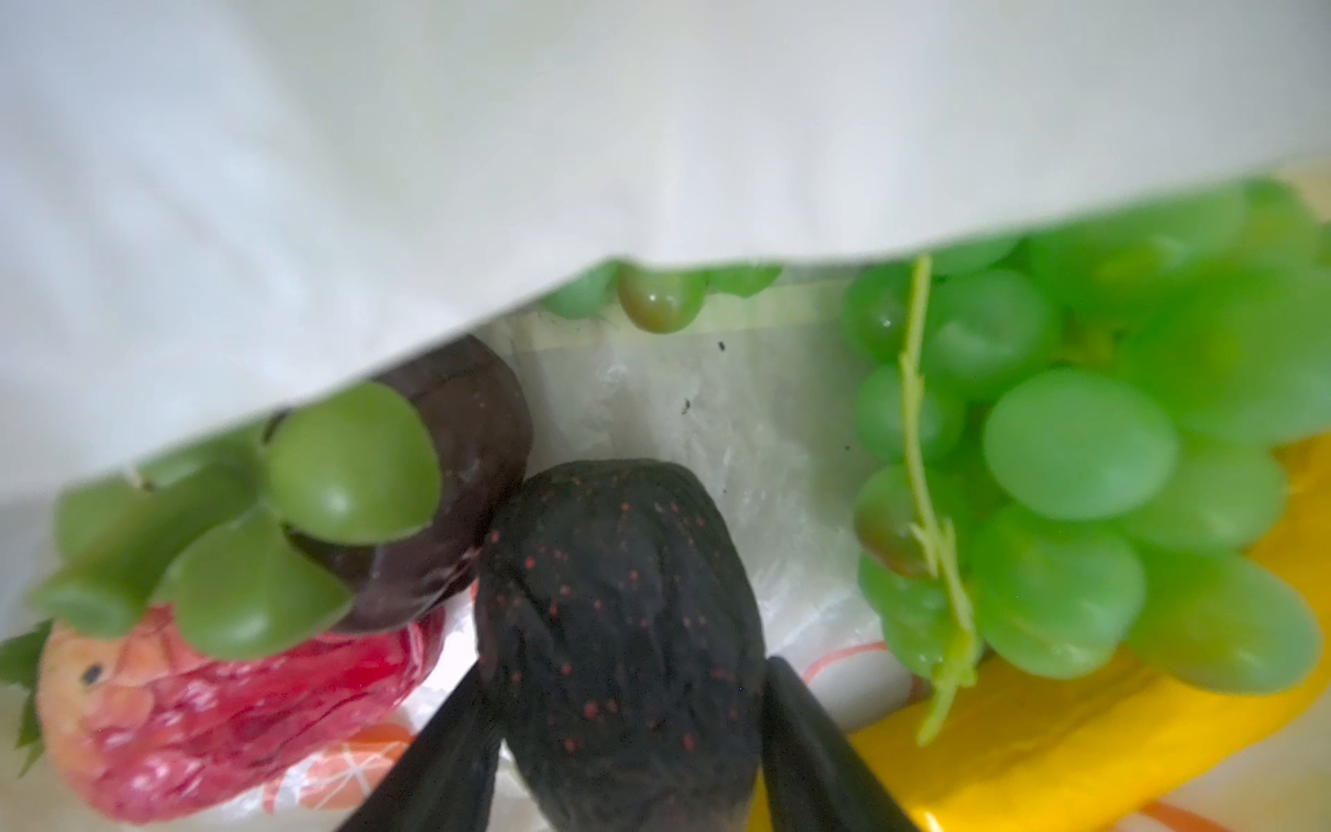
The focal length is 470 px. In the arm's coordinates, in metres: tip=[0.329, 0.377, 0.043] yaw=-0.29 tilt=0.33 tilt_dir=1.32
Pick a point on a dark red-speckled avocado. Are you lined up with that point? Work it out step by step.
Dark red-speckled avocado: pixel (619, 562)
Going straight down, the gripper lands at: (639, 682)
Gap right in the image ~ -0.004 m
Gap up in the image ~ 0.031 m
Image right, in the arm's axes = (cos(yaw), sin(yaw)) = (cos(-0.29), sin(-0.29)) = (0.958, -0.286)
Image up, in the arm's axes = (-sin(yaw), cos(yaw)) = (0.286, 0.958)
Move = gap right * image right + gap up * image up = -0.004 * (0.958, -0.286) + 0.031 * (0.286, 0.958) = (0.005, 0.031) m
Goal = tip + move = (0.329, 0.377) + (0.005, 0.031) = (0.334, 0.408) m
Length of the move = sqrt(0.005**2 + 0.031**2) = 0.031 m
Lined up (within 0.02 m)? 0.031 >= 0.02, so no
